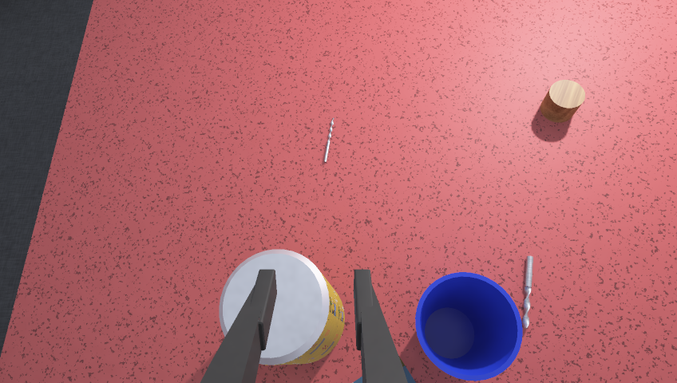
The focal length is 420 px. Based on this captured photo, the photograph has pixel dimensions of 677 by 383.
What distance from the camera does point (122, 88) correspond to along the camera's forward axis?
49.5 cm

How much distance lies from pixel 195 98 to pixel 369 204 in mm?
237

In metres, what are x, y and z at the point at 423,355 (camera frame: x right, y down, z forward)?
(0.071, 0.137, 0.350)

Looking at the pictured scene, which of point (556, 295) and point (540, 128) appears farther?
point (540, 128)

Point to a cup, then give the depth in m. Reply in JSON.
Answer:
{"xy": [469, 326], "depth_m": 0.351}

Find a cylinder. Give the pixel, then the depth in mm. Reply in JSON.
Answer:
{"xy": [562, 100], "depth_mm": 395}

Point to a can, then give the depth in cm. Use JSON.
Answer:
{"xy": [295, 309], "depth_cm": 26.8}

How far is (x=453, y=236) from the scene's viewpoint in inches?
15.16

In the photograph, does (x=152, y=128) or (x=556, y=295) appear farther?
(x=152, y=128)

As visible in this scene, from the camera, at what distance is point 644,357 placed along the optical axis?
13.07 inches

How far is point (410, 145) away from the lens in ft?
1.393

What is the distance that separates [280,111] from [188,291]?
0.208 metres

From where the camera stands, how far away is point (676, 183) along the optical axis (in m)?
0.380

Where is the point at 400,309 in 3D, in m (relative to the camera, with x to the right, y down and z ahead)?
(0.054, 0.104, 0.366)

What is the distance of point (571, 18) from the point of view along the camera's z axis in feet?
1.510

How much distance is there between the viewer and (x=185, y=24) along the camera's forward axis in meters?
0.522

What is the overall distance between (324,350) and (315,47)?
13.12 inches

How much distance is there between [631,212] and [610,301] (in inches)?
3.33

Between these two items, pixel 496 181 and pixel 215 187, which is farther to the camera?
pixel 215 187

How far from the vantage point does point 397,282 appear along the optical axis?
1.231 ft
